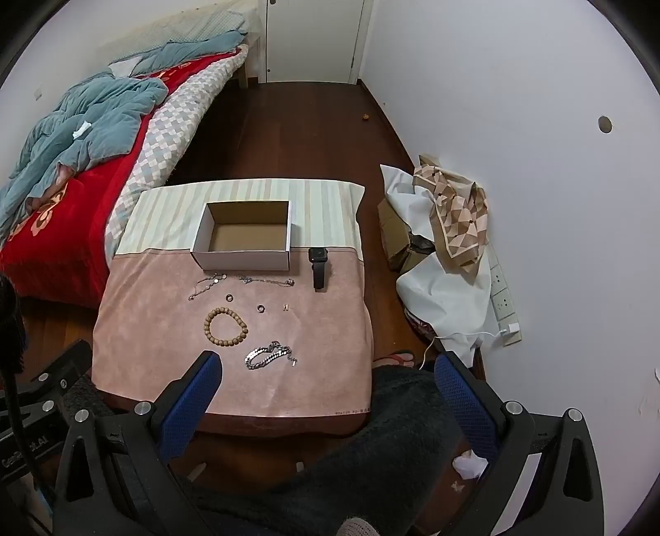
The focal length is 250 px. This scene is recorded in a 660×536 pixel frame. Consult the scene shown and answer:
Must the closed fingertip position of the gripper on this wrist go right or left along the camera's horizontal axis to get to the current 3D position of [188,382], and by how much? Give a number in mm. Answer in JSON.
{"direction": "left", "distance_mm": 53}

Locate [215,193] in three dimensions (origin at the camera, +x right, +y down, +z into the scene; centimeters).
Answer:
(-26.3, -20.4, 53.0)

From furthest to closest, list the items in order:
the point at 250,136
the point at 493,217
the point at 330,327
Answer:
the point at 250,136, the point at 493,217, the point at 330,327

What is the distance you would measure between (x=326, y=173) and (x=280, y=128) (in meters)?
0.519

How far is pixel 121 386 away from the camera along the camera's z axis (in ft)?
1.056

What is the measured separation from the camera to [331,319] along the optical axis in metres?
0.433

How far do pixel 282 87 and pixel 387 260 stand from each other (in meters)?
1.816

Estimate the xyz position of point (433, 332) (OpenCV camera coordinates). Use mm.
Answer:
(326, 161, 732)

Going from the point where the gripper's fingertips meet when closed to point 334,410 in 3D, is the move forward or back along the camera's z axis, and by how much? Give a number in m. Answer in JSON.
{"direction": "forward", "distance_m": 0.235}

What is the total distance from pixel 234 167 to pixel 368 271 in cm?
86.4

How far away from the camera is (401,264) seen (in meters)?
0.900

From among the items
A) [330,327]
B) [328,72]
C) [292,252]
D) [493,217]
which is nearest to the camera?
[330,327]

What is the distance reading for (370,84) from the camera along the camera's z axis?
5.236 ft

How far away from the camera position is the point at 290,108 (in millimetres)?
1494

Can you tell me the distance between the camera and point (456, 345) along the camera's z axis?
695 mm

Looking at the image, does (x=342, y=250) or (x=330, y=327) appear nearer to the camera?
(x=330, y=327)

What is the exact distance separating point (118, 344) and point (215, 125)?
5.090 ft

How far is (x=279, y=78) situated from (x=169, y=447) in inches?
98.71

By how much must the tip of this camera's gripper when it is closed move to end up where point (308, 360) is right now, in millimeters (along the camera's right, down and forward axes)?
(-33, 94, 268)

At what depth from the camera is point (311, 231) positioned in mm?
509

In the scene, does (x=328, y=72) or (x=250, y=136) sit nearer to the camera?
(x=250, y=136)

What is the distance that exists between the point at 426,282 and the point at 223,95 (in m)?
2.106

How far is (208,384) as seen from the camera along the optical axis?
0.091 m

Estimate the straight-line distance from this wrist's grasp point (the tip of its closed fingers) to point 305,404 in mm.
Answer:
286

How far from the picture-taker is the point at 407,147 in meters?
1.240

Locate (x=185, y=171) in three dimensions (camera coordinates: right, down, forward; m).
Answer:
(-0.769, -0.588, 1.126)

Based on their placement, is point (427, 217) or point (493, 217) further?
point (427, 217)
